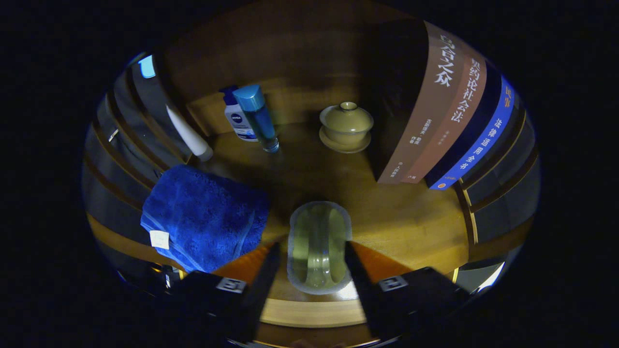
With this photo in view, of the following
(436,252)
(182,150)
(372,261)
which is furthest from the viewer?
(182,150)

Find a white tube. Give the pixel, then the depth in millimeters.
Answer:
(191, 135), 214 millimeters

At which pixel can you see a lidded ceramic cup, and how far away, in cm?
(346, 126), 20.4 cm

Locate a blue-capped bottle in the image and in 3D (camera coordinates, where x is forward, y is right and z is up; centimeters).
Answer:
(258, 118), at (19.8, -7.6, 10.0)

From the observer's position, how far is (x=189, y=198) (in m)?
0.154

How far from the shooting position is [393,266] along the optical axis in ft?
0.278

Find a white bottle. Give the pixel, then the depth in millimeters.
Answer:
(235, 118), 227 millimeters

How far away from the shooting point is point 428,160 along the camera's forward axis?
15.6 cm

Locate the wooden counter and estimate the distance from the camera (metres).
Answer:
[406, 217], 0.189 metres

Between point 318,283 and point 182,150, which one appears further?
point 182,150

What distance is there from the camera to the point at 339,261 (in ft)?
0.443

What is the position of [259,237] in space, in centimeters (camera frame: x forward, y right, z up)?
(18.7, -6.9, -8.5)

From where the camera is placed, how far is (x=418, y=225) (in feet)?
0.591

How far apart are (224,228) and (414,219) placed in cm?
24.4

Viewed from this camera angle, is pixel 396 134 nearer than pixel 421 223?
Yes

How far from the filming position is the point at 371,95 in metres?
0.220

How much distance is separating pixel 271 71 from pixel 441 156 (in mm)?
275

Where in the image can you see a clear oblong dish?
(319, 246)

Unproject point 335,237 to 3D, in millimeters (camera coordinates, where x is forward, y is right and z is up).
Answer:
(147, 23, -65)

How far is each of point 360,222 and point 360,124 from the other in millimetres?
153

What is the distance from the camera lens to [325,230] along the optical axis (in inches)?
5.73

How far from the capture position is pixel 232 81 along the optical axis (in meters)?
0.189

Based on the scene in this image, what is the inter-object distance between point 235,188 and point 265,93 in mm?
190
